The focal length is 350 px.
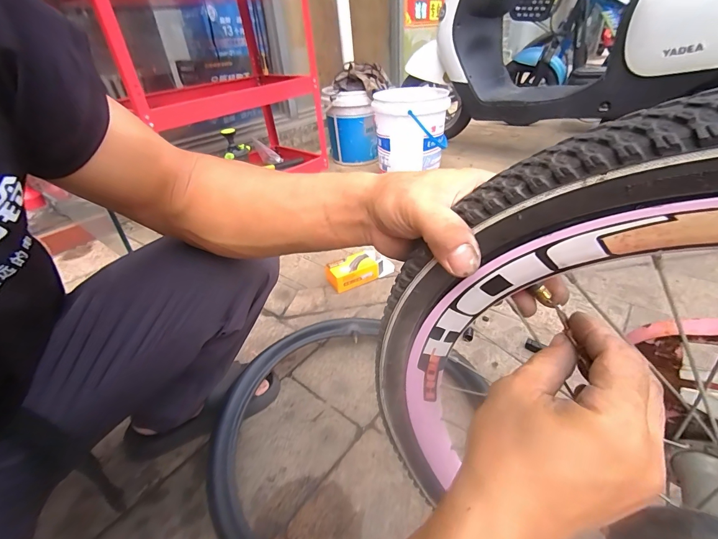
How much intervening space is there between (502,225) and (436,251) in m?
0.038

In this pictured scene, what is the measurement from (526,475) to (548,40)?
89.22 inches

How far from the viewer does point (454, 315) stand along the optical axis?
255 millimetres

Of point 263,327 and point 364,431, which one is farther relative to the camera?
point 263,327

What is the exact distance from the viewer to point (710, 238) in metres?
0.157

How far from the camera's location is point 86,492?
0.546 m

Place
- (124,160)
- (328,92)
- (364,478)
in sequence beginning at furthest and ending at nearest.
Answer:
(328,92) → (364,478) → (124,160)

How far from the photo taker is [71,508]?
1.734 feet

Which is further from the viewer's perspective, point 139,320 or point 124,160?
point 139,320

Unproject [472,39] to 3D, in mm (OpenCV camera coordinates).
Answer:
(426, -865, 1327)

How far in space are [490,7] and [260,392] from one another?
152.5 cm

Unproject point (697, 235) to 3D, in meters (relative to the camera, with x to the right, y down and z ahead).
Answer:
(0.151, -0.015, 0.158)

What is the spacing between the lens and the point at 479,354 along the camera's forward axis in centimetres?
70.8

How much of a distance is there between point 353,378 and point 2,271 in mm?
562

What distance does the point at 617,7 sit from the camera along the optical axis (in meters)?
1.792

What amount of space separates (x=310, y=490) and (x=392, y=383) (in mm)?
326

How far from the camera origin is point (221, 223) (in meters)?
0.310

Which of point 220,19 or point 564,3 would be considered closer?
point 220,19

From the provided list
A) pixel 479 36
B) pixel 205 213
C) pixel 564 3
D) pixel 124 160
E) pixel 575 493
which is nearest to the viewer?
pixel 575 493

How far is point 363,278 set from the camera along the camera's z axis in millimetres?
912

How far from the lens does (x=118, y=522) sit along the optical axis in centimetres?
51.5

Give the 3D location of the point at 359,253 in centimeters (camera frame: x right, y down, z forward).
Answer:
(0.3, -4.3, 94.8)

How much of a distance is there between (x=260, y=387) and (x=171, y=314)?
1.044 ft
